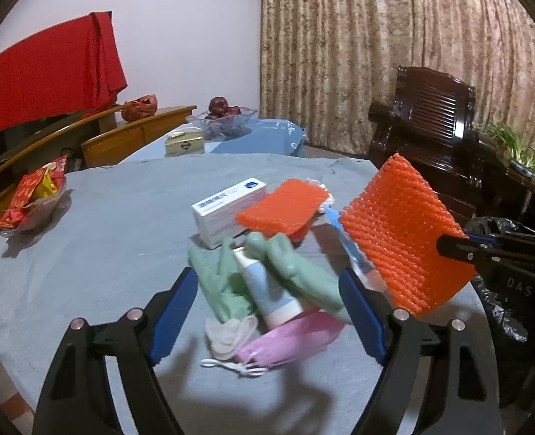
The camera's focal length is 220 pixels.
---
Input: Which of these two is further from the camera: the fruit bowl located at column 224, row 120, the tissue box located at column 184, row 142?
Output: the fruit bowl
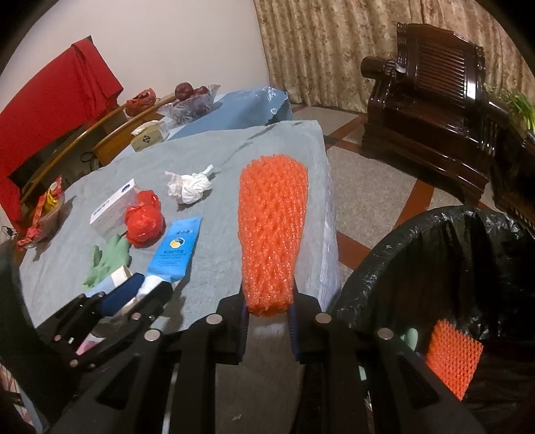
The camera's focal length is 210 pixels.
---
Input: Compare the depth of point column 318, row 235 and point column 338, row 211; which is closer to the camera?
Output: point column 318, row 235
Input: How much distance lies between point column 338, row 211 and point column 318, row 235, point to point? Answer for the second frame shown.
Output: 30.0 inches
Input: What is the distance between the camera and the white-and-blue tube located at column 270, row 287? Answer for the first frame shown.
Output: 6.6 inches
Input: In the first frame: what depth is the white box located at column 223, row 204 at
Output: 10.6 inches
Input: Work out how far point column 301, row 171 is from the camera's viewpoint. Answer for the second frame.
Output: 6.3 inches
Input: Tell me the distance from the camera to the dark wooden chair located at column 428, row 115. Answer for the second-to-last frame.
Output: 49.3 inches
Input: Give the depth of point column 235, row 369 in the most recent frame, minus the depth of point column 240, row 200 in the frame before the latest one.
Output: -6.1 inches
